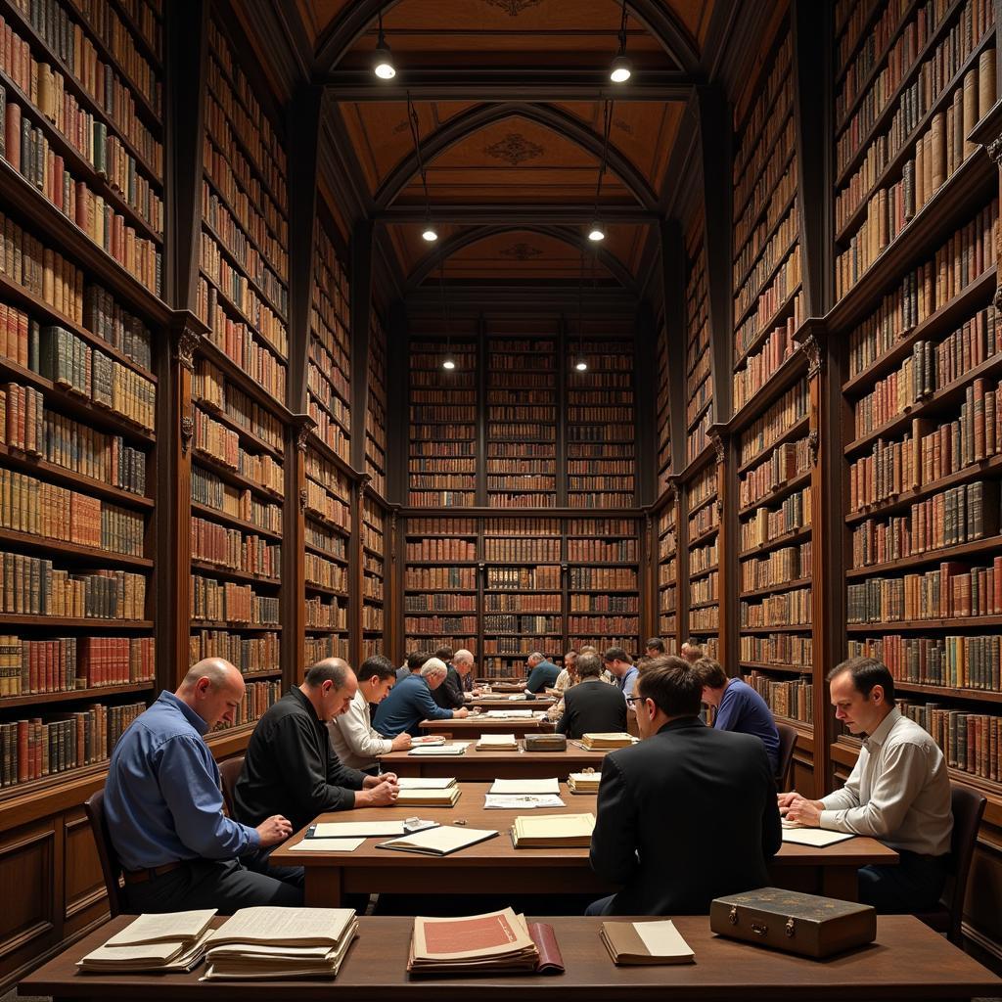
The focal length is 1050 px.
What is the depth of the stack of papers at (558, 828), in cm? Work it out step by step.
Endpoints: (511, 831), (593, 830)
Physical span ≈ 23.4 cm
Apparent span = √((593 − 511)² + (831 − 830)²) = 82 px
Distance from the camera = focal length × physical span ÷ apparent span = 1050 × 23.4 ÷ 82 = 299.6 cm
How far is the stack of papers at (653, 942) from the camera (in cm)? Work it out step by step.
Endpoints: (603, 943), (687, 942)
Physical span ≈ 16.5 cm
Apparent span = √((687 − 603)² + (943 − 942)²) = 84 px
Distance from the camera = focal length × physical span ÷ apparent span = 1050 × 16.5 ÷ 84 = 206.2 cm
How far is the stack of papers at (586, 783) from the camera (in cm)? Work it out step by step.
Endpoints: (567, 783), (599, 783)
Physical span ≈ 12.2 cm
Apparent span = 599 − 567 = 32 px
Distance from the camera = focal length × physical span ÷ apparent span = 1050 × 12.2 ÷ 32 = 400.3 cm
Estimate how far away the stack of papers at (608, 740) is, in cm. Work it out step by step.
Endpoints: (579, 742), (637, 741)
Physical span ≈ 27.8 cm
Apparent span = √((637 − 579)² + (742 − 741)²) = 58 px
Distance from the camera = focal length × physical span ÷ apparent span = 1050 × 27.8 ÷ 58 = 503.3 cm
